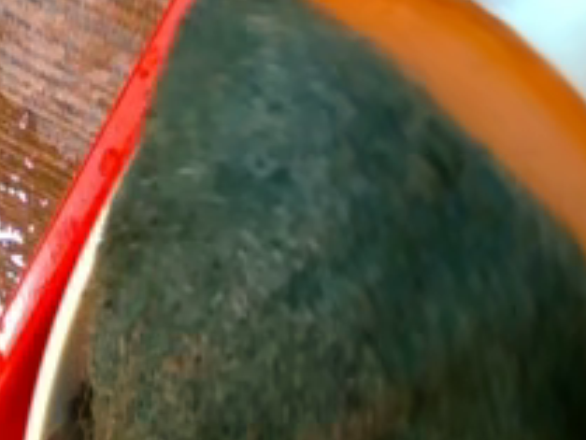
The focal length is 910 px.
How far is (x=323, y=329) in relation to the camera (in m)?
0.076

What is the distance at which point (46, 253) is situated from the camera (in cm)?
11.2

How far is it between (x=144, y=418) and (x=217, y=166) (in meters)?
0.021

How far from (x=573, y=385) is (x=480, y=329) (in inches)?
0.42

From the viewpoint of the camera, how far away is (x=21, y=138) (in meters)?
0.111

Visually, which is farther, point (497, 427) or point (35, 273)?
point (35, 273)

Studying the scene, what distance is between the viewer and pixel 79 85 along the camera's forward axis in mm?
109

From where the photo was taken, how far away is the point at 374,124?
0.256 ft

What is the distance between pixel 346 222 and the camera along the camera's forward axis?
0.077m

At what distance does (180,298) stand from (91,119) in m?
0.044

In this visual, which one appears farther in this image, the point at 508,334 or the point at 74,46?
the point at 74,46

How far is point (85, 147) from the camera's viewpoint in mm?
111

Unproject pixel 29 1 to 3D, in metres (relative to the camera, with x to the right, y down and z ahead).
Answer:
(-0.032, -0.027, 0.106)

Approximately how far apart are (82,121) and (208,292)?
45 millimetres

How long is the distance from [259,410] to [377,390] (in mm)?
11

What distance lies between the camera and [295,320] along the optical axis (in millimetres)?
75

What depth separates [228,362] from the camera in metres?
0.073

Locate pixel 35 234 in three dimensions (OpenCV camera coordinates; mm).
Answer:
(-33, 2, 115)

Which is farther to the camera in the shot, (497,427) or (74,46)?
(74,46)

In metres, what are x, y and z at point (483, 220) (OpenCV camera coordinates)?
(0.016, 0.000, 0.081)

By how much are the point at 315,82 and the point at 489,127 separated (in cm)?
1.7
